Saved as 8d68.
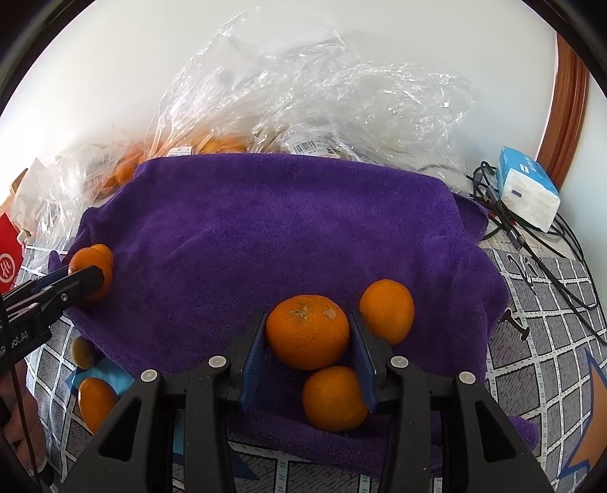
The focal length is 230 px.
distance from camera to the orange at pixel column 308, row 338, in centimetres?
9.3
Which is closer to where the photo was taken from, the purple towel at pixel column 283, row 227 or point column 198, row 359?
point column 198, row 359
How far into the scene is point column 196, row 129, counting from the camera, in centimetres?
26.0
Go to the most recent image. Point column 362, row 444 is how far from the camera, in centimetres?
6.7
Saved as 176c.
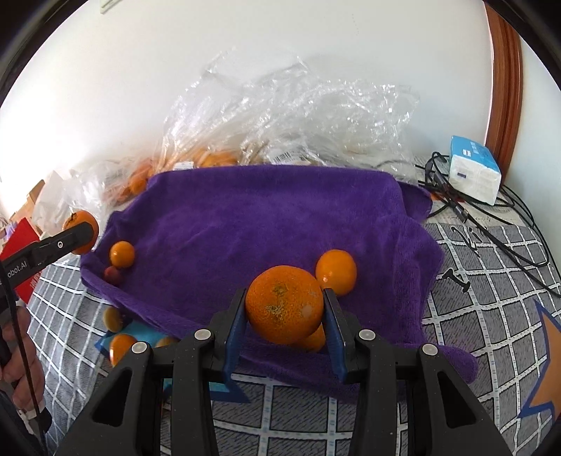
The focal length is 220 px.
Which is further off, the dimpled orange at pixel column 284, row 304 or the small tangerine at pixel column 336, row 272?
small tangerine
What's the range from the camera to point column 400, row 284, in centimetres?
13.4
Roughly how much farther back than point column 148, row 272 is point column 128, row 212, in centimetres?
3.7
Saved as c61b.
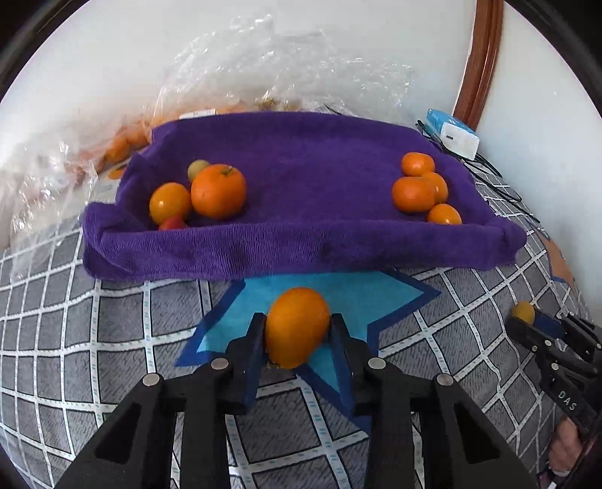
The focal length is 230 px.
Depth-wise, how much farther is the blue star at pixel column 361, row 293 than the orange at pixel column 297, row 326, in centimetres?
4.2
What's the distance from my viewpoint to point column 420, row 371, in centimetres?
11.2
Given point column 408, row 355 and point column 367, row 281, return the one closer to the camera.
point column 408, row 355
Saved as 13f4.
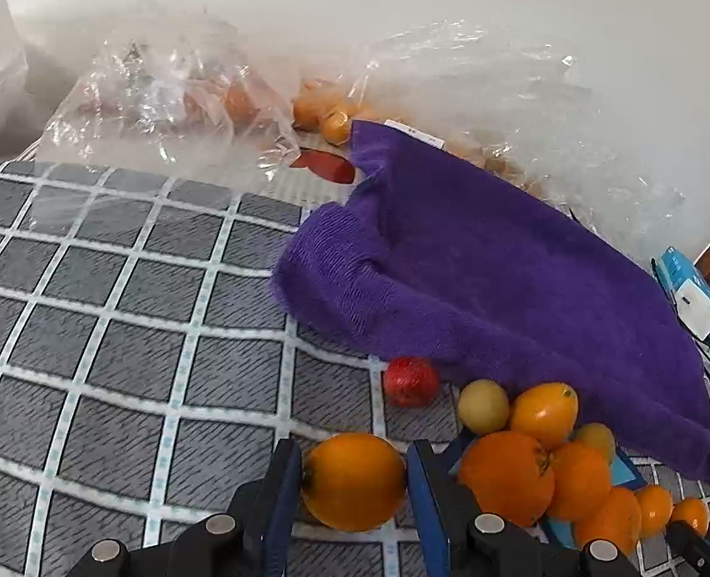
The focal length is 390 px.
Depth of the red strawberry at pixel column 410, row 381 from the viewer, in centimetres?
15.6
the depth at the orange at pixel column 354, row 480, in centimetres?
10.1
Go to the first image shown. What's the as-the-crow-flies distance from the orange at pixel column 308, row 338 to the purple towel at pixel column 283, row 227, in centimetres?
11.1
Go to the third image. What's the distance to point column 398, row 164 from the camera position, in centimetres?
24.8
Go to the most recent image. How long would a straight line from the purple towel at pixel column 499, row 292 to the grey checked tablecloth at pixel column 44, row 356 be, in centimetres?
25.7
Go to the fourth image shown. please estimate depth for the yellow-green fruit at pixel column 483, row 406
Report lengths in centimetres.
15.8
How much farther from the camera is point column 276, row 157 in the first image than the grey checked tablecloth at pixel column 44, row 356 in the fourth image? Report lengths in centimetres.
8.5
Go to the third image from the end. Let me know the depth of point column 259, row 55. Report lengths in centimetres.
26.5
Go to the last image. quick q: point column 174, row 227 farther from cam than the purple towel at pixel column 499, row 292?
Nope
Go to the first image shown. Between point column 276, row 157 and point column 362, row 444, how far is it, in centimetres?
22.2
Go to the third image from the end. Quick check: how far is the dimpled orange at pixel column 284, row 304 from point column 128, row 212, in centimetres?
26.2
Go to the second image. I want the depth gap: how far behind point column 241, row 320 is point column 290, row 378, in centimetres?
2.1
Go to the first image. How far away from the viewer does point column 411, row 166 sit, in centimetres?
24.2
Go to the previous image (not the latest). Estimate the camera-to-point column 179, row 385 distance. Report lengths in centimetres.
6.6
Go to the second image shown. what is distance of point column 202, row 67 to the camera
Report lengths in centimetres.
27.8
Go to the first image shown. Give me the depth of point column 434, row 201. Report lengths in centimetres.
17.2
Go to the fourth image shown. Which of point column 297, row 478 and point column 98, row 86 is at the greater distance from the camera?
point column 98, row 86
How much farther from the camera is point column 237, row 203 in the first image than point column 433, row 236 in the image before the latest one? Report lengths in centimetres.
7.2
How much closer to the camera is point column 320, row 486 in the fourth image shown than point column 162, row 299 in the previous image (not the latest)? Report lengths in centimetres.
2.4
